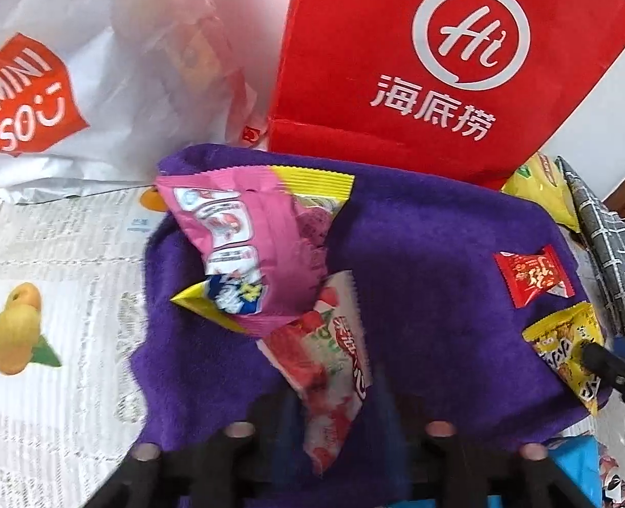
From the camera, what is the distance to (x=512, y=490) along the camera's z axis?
0.165ft

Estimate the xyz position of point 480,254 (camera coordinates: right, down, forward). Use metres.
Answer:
(0.144, -0.002, 0.245)

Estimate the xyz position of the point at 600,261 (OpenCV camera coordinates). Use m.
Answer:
(0.365, -0.004, 0.278)

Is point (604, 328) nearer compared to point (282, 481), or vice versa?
point (282, 481)

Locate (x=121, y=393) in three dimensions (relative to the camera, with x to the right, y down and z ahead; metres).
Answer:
(-0.107, 0.071, 0.137)

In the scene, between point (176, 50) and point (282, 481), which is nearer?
point (282, 481)

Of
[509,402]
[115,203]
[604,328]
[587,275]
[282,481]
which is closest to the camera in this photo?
[282,481]

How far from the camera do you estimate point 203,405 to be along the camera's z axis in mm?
120

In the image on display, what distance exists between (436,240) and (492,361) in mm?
105

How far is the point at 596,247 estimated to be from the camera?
0.28m

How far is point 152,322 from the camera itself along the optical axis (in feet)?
0.43

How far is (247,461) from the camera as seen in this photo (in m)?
0.07

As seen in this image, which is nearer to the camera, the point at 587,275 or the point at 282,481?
the point at 282,481

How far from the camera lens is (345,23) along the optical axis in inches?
5.94

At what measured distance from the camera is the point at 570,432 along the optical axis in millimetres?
166

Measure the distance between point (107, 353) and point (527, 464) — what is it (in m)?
0.20

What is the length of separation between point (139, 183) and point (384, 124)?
0.19 m

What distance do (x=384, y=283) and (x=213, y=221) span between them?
0.12 m

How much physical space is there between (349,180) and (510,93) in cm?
14.4

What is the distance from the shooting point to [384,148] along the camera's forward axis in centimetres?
23.1

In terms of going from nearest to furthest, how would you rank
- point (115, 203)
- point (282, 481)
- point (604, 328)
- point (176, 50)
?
point (282, 481) → point (176, 50) → point (115, 203) → point (604, 328)

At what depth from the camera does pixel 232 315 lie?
14.7cm

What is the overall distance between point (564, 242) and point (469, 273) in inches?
5.82
